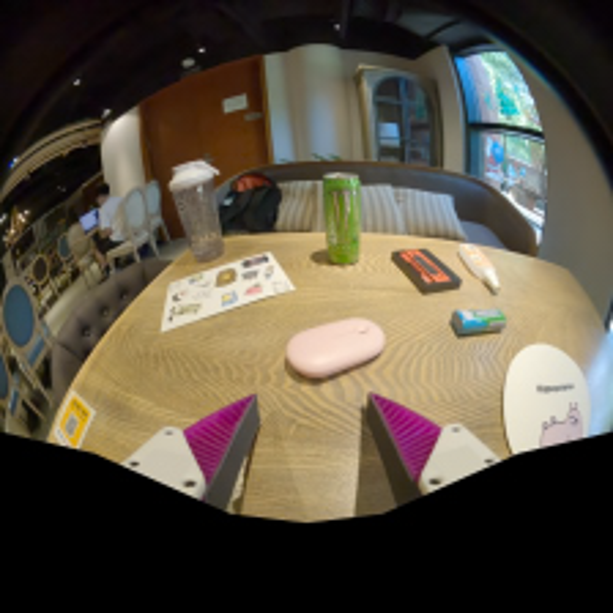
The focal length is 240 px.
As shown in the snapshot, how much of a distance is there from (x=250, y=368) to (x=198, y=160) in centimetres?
327.3

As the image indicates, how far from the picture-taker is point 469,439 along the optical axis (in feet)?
0.247

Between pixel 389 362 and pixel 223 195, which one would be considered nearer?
pixel 389 362

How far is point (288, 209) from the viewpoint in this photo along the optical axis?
1.214 metres

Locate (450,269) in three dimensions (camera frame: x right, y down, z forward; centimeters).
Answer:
(23.6, -6.0, 34.1)

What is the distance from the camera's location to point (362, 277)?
0.368m

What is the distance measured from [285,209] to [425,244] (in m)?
0.936

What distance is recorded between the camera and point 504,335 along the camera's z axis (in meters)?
0.235

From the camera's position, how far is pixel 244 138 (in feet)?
7.627

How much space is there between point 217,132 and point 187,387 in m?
3.205

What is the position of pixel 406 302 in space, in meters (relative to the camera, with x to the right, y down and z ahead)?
(0.137, -0.005, 0.310)

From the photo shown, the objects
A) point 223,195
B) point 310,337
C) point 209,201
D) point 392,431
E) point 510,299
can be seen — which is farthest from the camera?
point 223,195

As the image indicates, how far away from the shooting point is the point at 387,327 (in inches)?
10.92

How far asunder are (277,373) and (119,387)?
0.219 m

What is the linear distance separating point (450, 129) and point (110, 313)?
2.854 m

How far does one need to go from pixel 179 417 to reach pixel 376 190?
50.02 inches

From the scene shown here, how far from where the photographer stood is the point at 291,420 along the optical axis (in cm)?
19.6

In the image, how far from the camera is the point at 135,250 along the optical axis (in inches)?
79.79

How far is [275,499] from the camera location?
0.136m

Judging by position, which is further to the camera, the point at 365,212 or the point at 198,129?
the point at 198,129

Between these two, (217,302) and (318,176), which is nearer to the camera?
(217,302)

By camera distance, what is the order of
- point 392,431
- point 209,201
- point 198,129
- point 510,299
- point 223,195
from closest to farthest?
point 392,431, point 510,299, point 209,201, point 223,195, point 198,129

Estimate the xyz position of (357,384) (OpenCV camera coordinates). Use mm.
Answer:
(48, 76, 219)
